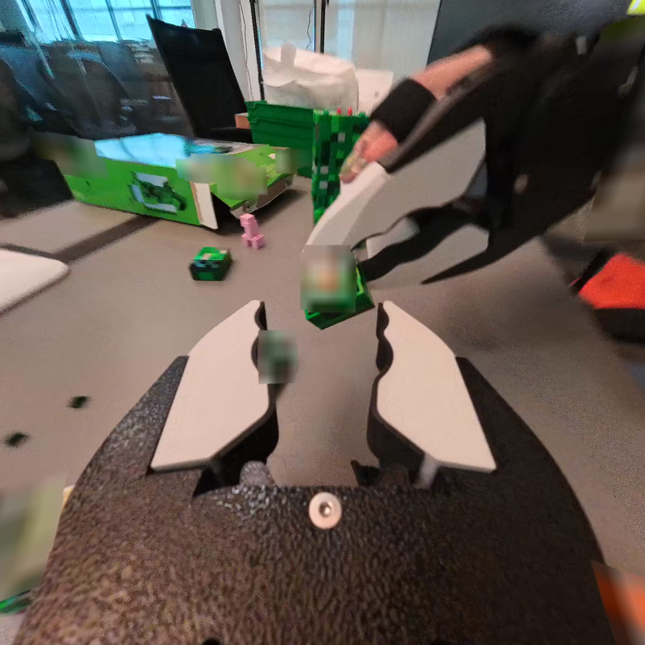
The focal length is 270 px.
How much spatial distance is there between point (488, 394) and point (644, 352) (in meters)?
1.38

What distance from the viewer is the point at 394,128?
11.8cm

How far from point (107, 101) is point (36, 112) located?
604 millimetres

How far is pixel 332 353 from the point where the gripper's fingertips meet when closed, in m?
0.09

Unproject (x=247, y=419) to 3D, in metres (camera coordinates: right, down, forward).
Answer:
(-0.019, 0.025, 0.070)

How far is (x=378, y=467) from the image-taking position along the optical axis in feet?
0.53

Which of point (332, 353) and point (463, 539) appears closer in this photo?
point (463, 539)

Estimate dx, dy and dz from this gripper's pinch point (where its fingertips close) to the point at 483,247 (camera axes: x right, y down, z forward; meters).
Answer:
(0.089, -0.032, 0.006)

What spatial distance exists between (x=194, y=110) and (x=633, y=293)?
7.010 ft

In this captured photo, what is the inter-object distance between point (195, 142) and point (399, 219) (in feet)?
1.83

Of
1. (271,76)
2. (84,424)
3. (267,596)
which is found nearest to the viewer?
(267,596)

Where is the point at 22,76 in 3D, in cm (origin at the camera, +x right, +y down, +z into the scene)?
(-261.4, -214.8, 235.9)

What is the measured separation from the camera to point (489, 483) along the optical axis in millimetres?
58

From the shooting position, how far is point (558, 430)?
0.18 metres

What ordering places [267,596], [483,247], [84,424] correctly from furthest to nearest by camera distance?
[84,424] > [483,247] > [267,596]

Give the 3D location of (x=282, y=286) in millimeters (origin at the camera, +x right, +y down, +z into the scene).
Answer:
(-45, -40, 300)

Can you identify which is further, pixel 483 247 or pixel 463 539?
pixel 483 247

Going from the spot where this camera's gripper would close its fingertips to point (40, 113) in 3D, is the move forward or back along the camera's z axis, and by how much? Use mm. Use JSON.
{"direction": "forward", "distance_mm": 2241}

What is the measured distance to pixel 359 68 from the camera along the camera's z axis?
3.30 meters

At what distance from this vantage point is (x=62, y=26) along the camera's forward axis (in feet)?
11.30

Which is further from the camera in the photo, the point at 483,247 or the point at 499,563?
the point at 483,247

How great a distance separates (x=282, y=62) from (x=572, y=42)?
22.34 inches

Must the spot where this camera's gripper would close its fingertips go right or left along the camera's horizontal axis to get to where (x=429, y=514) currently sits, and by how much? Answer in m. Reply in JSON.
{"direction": "right", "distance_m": 0.019}

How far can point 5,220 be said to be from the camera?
6.540 feet

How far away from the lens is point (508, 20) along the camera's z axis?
1835 millimetres

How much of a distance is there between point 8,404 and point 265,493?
0.25m

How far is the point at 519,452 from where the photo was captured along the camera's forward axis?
6.3 centimetres
